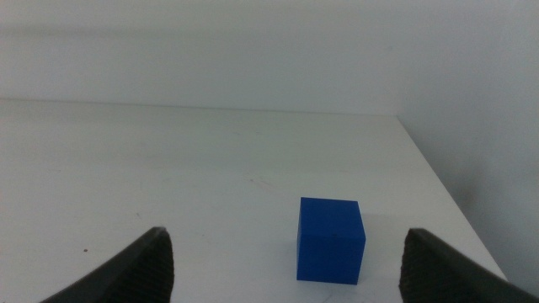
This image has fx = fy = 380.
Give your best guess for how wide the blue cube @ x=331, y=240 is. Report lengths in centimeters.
5.1cm

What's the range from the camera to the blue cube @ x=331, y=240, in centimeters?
28.6cm

